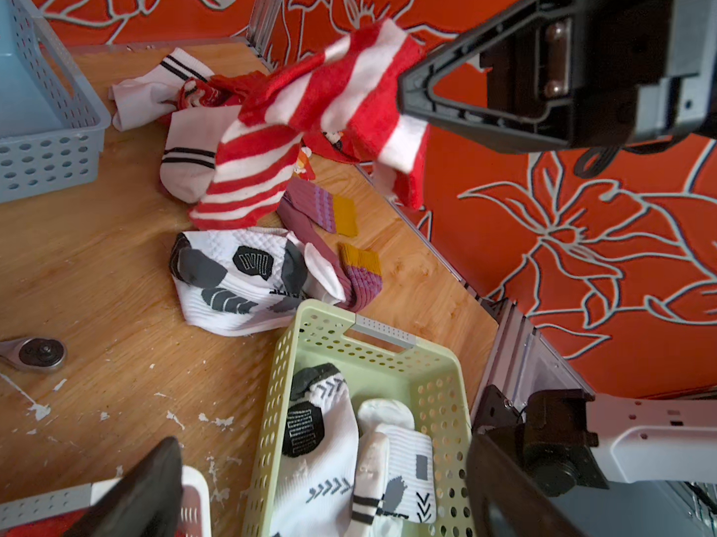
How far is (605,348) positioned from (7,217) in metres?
0.878

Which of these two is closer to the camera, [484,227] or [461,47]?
[461,47]

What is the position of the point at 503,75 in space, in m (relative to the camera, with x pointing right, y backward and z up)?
(0.072, -0.175, 0.091)

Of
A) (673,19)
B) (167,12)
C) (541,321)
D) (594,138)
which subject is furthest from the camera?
(541,321)

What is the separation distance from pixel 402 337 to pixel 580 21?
0.910 ft

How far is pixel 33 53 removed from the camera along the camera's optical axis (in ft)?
1.062

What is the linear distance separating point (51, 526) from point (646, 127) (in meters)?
0.346

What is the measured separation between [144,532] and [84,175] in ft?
1.225

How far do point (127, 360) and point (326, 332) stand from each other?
0.626 feet

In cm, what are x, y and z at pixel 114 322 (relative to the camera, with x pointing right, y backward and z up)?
(-23.0, -28.9, -4.8)

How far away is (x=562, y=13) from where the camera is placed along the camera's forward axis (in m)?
0.153

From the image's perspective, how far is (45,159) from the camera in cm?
27.2

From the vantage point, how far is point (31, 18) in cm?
29.7

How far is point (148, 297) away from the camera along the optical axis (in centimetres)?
31.6

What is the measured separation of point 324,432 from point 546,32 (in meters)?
0.298

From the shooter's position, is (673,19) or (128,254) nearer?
(673,19)

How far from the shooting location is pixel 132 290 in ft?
1.017

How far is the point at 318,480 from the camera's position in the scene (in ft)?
0.875

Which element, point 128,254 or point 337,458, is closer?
point 337,458

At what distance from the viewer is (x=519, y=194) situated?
604 mm

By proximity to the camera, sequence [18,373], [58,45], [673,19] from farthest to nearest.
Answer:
[58,45], [18,373], [673,19]

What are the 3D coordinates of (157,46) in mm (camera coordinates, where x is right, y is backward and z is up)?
(-333, -509, 345)

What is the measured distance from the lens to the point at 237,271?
34.7 centimetres
